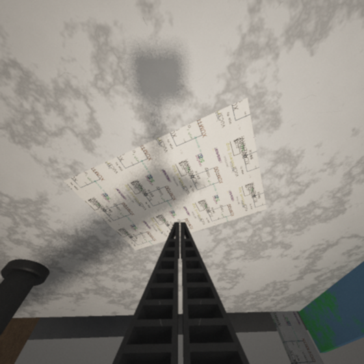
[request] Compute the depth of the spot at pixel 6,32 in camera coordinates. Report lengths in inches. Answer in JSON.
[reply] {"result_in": 6.1}
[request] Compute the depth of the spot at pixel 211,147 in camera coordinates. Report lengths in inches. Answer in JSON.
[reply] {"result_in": 9.1}
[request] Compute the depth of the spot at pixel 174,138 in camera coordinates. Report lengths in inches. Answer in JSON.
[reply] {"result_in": 8.7}
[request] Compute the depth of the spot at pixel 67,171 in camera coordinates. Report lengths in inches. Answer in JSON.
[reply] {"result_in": 9.6}
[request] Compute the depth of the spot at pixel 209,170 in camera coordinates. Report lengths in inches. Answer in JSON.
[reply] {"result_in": 10.0}
